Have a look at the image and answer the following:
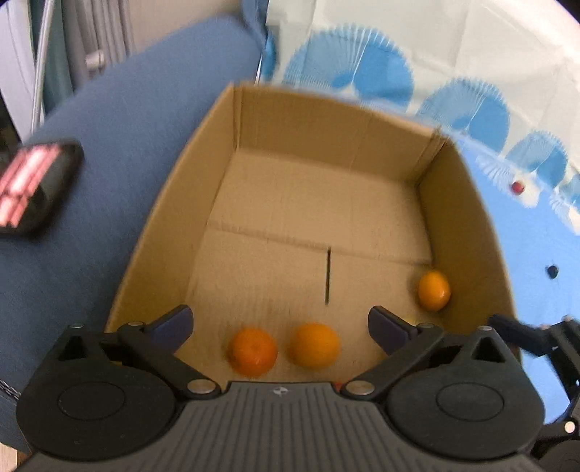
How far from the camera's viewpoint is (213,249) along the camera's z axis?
0.878 ft

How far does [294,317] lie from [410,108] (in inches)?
19.96

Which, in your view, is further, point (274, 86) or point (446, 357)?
point (274, 86)

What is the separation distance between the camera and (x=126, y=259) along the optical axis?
0.163 m

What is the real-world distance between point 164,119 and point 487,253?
32.7 centimetres

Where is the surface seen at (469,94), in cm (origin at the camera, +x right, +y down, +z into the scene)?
(41.4, -32.8, 42.2)

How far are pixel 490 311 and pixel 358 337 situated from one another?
5.10 inches

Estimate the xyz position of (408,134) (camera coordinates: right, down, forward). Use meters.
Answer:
(0.156, -0.133, 0.289)

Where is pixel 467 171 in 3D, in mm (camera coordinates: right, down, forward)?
(210, -81, 246)

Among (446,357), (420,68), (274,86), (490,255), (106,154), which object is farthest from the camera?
(420,68)

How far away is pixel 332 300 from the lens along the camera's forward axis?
0.258 metres

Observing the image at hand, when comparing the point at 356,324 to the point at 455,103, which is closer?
the point at 356,324

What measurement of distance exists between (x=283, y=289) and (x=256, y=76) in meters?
0.395

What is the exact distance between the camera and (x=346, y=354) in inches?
9.03

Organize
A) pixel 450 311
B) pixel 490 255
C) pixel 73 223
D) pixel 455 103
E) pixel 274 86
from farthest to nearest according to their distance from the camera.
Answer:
1. pixel 455 103
2. pixel 274 86
3. pixel 450 311
4. pixel 490 255
5. pixel 73 223

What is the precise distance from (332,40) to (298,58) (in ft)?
0.263

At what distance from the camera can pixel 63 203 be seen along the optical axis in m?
0.129

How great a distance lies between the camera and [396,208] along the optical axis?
0.332 m

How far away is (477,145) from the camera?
1.651 feet

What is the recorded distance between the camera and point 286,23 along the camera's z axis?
15.52 inches

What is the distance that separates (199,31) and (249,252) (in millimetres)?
395

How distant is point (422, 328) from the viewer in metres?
0.095

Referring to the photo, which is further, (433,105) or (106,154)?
(433,105)
